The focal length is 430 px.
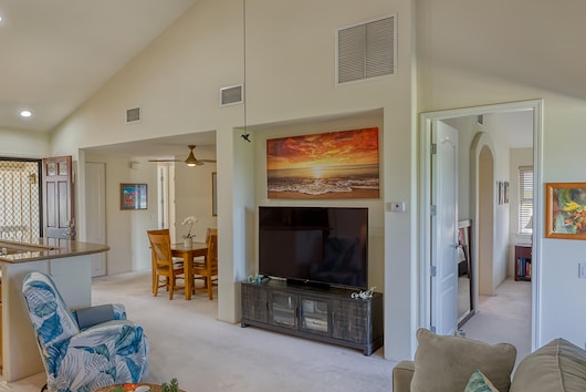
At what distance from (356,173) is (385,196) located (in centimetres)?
62

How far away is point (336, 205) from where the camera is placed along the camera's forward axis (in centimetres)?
489

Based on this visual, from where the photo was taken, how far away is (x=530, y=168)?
8.10 metres

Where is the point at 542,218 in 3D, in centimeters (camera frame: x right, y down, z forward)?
(199, 18, 355)

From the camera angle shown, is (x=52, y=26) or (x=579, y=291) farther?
(x=52, y=26)

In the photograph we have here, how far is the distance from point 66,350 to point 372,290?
2.79 m

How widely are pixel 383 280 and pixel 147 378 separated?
2.47 metres

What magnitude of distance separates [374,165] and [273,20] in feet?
6.44

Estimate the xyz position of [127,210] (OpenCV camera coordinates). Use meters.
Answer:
(-3.34, 0.30, 8.62)

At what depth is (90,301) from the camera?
4.15 m

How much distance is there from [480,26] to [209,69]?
3.08 m

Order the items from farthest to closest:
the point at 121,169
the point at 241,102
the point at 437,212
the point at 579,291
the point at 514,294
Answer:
the point at 121,169, the point at 514,294, the point at 241,102, the point at 437,212, the point at 579,291

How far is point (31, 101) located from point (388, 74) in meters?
5.58

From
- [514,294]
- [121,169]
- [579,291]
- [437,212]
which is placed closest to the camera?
[579,291]

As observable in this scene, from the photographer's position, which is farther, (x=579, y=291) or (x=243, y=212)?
(x=243, y=212)

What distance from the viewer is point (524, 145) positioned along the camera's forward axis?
813 centimetres

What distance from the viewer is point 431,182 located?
4.24m

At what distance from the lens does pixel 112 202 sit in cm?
835

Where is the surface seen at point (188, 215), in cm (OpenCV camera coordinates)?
(-199, 37, 819)

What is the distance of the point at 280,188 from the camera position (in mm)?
5277

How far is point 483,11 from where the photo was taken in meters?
3.82

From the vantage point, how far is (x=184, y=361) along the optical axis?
13.4 feet

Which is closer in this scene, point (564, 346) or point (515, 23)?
point (564, 346)
